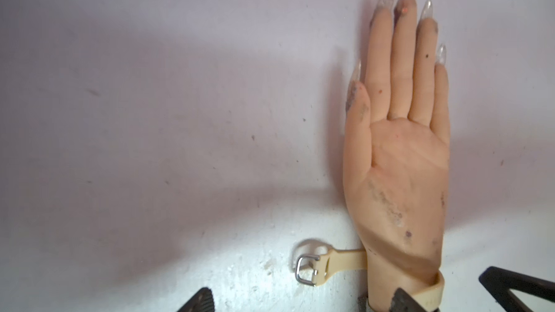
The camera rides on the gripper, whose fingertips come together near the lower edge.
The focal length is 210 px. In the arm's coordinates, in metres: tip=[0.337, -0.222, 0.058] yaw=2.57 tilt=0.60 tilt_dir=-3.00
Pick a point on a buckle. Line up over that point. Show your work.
Buckle: at (306, 268)
Spot straight below the gripper: (266, 261)
Error right in the image ≈ 0.030 m
Error up in the image ≈ -0.012 m
Image right, in the arm's axes = (cos(yaw), sin(yaw)) = (cos(2.57), sin(2.57)) = (-0.841, 0.541)
Image up, in the arm's axes = (-sin(yaw), cos(yaw)) = (-0.541, -0.841)
Move = error right × image right + error up × image up = 0.030 × (-0.841, 0.541) + (-0.012) × (-0.541, -0.841) = (-0.019, 0.026) m
Goal = tip + move = (0.337, -0.222) + (-0.019, 0.026) = (0.318, -0.196) m
Length of the move = √((-0.019)² + 0.026²) = 0.032 m
Lined up already (within 0.02 m)? 0.032 ≥ 0.02, so no
